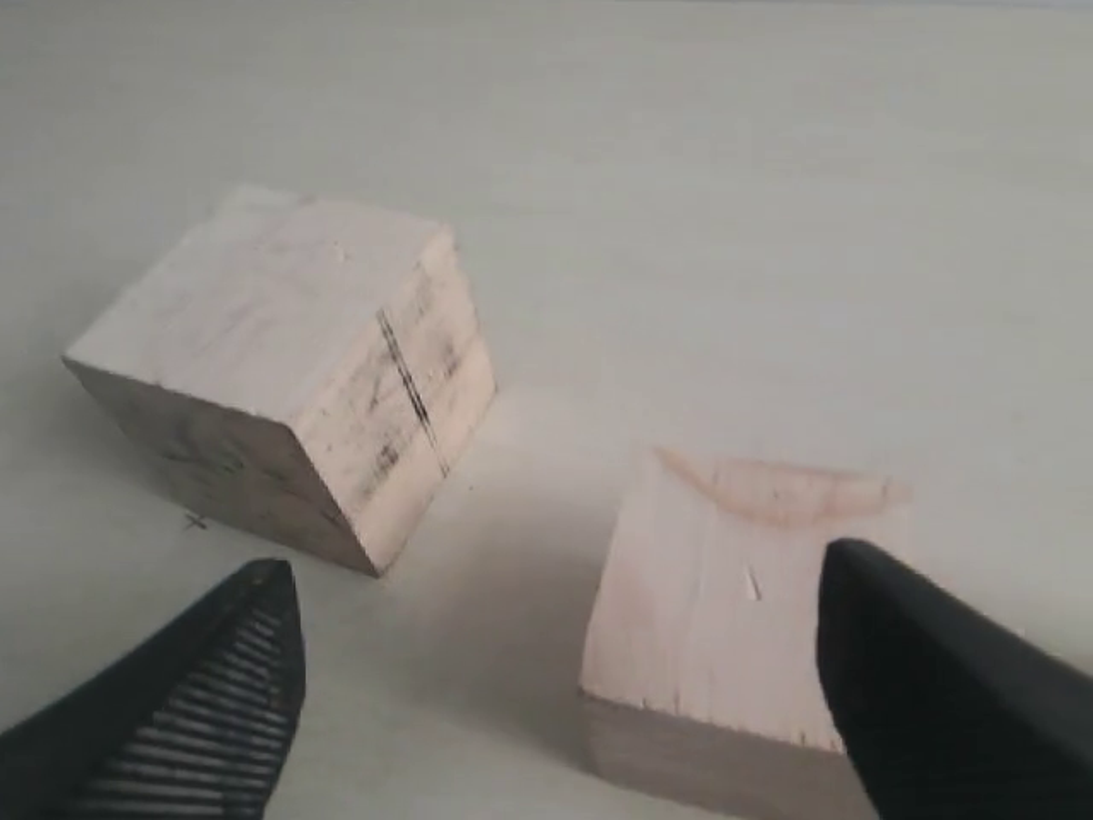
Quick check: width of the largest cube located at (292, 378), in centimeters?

12.2 cm

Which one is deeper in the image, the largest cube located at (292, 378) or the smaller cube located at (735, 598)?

the largest cube

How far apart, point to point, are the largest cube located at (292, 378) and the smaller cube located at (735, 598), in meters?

0.116 m

